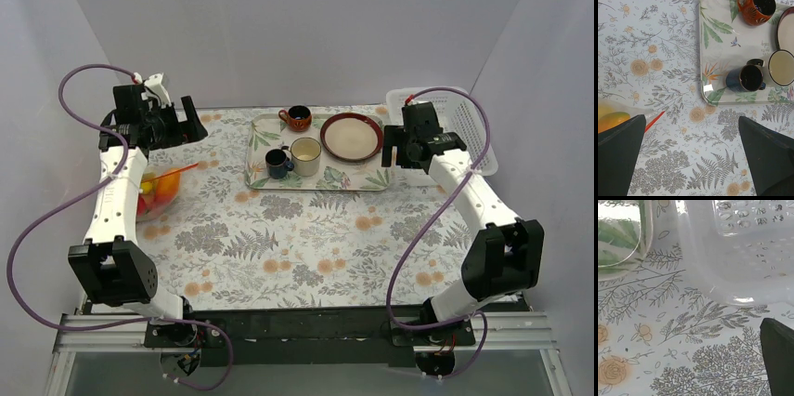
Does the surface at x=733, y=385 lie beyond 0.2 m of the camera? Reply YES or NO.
YES
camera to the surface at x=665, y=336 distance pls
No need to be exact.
0.32 m
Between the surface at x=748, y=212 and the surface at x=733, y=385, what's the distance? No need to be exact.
0.17 m
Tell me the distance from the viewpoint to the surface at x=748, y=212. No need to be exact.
0.31 m
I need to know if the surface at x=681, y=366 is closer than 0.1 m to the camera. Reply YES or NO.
NO
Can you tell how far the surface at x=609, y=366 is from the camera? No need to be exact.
0.31 m
